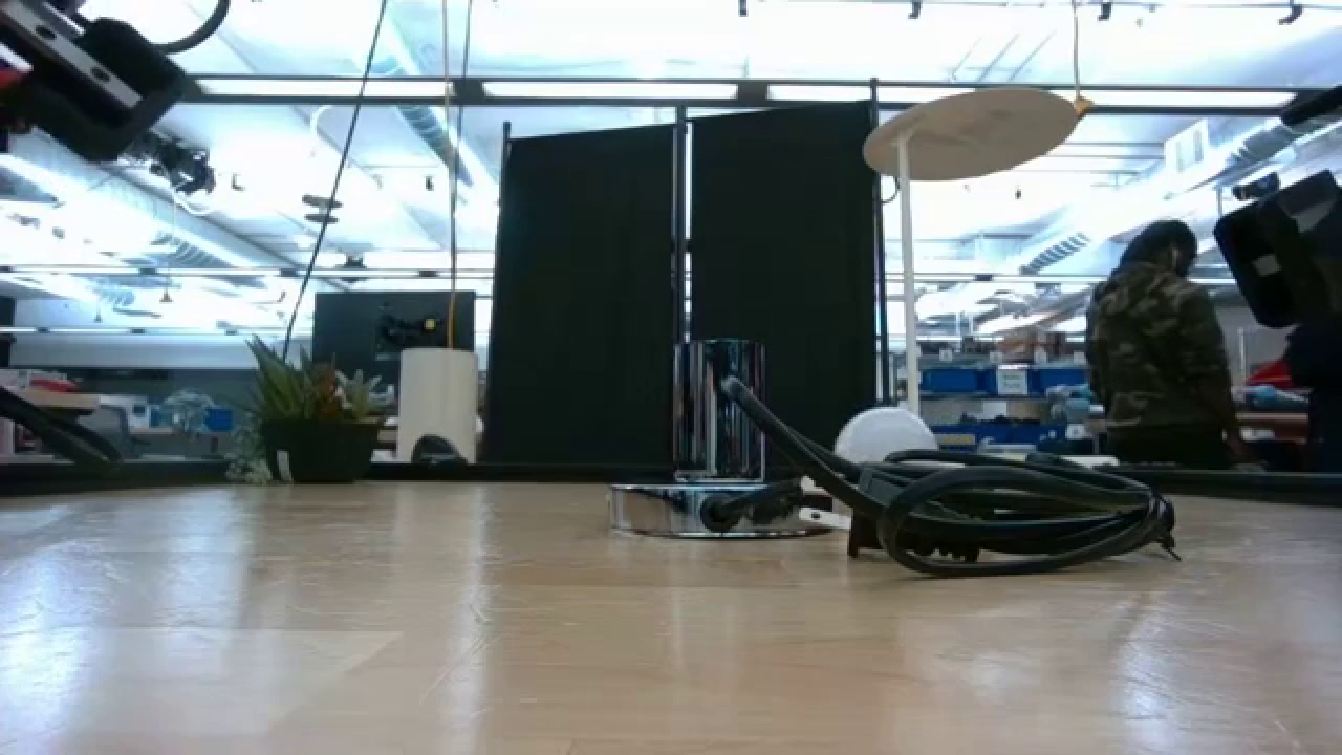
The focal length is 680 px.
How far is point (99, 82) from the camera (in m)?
0.291
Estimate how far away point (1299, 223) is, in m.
0.281
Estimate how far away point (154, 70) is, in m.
0.314
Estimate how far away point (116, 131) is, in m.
0.286
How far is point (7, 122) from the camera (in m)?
0.527
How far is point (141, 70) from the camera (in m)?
0.314
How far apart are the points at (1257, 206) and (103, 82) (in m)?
0.524
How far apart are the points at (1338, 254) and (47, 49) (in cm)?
51.5
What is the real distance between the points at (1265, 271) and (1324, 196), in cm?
4.9
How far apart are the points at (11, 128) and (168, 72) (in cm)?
36.3
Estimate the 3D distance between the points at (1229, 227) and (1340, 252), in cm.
8.1
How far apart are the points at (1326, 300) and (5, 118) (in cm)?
84.6
